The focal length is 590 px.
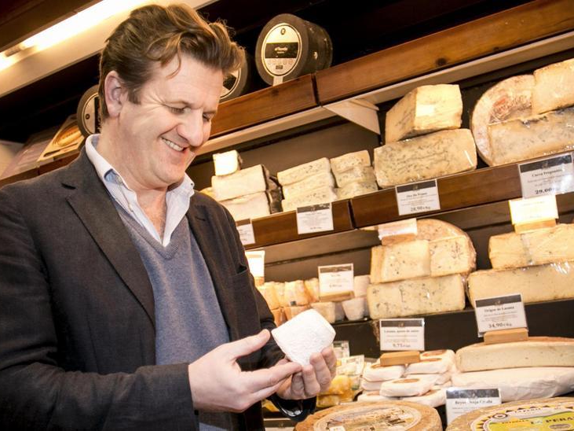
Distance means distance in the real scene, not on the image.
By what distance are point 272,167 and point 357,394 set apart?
1319 mm

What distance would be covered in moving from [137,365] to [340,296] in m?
1.50

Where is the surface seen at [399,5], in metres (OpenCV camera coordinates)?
(0.52, -0.97, 2.74)

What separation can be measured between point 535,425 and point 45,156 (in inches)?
109

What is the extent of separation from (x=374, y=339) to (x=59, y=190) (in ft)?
5.77

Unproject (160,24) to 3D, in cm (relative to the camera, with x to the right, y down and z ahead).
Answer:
(-31, -46, 145)

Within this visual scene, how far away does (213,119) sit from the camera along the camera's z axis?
262cm

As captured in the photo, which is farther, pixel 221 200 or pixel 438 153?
pixel 221 200

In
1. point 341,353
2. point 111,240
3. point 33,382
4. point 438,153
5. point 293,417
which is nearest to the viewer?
point 33,382

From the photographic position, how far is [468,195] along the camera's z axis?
6.68ft

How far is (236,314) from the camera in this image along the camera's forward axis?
1602 mm

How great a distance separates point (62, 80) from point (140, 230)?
90.9 inches

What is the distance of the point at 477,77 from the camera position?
8.47ft

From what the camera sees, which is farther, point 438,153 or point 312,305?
point 312,305

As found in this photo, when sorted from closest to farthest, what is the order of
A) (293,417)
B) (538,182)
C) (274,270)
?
(293,417) < (538,182) < (274,270)

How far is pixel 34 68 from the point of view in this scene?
3.16 m

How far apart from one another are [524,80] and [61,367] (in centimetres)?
189

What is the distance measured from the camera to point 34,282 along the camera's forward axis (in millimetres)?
1236

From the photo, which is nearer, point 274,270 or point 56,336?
point 56,336

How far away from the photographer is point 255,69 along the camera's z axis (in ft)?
9.43

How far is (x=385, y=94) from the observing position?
102 inches

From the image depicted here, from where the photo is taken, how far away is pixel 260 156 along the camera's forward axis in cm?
322

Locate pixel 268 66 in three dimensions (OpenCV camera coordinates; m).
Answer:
(-0.08, -0.63, 2.51)
